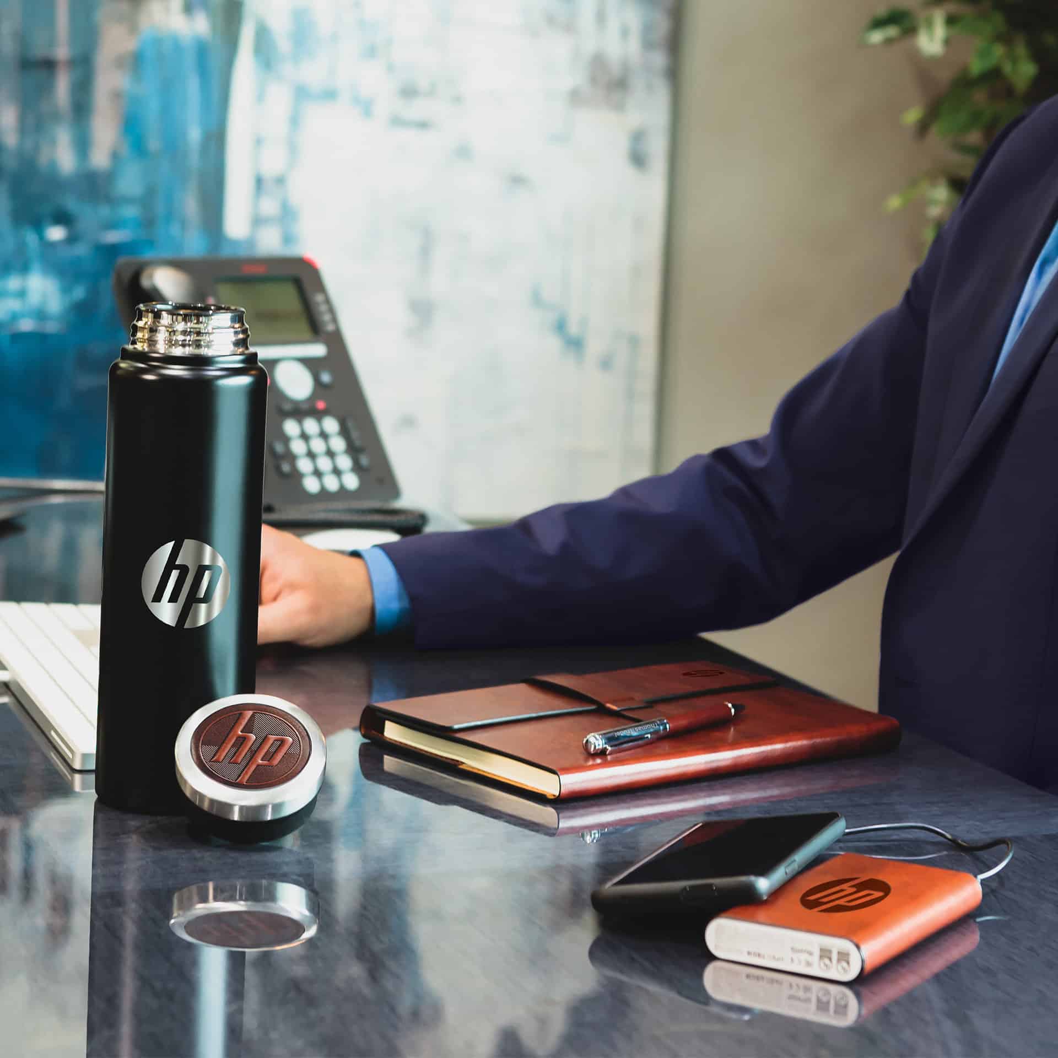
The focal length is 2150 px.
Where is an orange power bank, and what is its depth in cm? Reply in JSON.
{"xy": [843, 916], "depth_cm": 81.3}
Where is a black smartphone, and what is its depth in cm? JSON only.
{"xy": [718, 864], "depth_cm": 83.9}
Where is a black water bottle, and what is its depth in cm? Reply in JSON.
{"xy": [176, 541], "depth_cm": 88.4}
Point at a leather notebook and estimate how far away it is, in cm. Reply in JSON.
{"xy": [601, 701], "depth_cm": 104.0}
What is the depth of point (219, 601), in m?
0.896
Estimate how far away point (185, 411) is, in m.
0.873
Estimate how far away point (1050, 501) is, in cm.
128.8
